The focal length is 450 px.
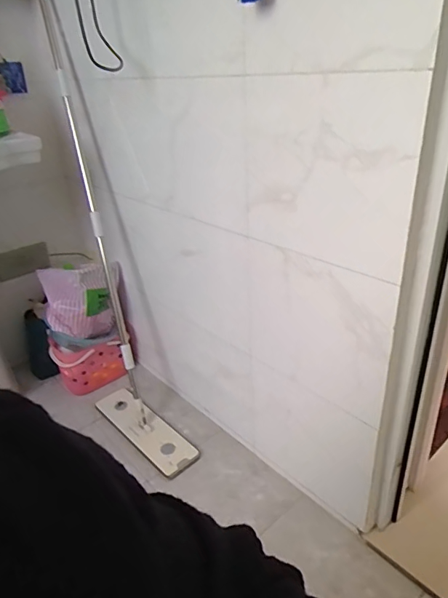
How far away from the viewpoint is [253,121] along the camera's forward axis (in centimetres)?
79.0

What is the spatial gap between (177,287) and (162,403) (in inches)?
14.70

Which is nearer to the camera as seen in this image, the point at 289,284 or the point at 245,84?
the point at 245,84

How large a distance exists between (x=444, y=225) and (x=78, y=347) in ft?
3.370

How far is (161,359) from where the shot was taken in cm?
141.3

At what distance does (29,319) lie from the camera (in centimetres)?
143.1

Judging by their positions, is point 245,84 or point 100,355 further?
point 100,355

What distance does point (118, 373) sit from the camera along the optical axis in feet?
4.616

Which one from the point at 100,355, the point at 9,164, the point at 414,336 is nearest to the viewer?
the point at 414,336

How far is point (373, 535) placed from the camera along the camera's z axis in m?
0.952

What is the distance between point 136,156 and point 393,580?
108.3cm

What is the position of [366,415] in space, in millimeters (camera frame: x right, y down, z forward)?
(267, 218, 849)

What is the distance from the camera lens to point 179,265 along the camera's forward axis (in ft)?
3.575

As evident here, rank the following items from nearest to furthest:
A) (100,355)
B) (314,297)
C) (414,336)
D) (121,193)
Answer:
1. (414,336)
2. (314,297)
3. (121,193)
4. (100,355)

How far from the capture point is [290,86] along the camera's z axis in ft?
2.298

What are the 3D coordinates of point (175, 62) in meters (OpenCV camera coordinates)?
(-0.125, -0.614, 1.147)

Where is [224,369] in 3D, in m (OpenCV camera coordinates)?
(0.001, 0.187, 1.200)

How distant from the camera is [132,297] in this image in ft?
4.492

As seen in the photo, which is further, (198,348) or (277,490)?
(198,348)

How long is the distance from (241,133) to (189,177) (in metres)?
0.248

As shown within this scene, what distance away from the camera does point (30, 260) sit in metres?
1.382

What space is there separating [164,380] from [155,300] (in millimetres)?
304

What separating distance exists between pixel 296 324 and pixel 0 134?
2.693ft
